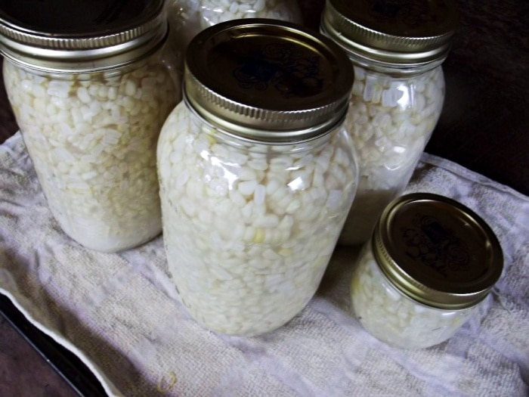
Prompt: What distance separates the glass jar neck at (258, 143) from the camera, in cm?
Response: 33.8

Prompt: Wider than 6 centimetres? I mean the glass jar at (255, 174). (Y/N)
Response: Y

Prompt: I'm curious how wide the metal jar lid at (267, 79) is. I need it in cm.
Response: 7.5

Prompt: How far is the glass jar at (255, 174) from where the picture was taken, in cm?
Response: 35.1

